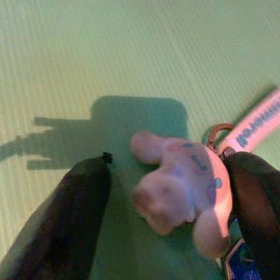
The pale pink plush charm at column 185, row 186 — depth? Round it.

Roughly 9 cm from the viewpoint.

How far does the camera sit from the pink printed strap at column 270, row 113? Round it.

It's about 12 cm away.

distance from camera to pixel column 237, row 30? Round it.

Pixel column 237, row 30 sits about 16 cm away.

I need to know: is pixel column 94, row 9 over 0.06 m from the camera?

yes

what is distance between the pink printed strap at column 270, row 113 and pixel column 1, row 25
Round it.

My estimate is 15 cm.

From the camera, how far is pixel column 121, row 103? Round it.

Pixel column 121, row 103 sits about 12 cm away.

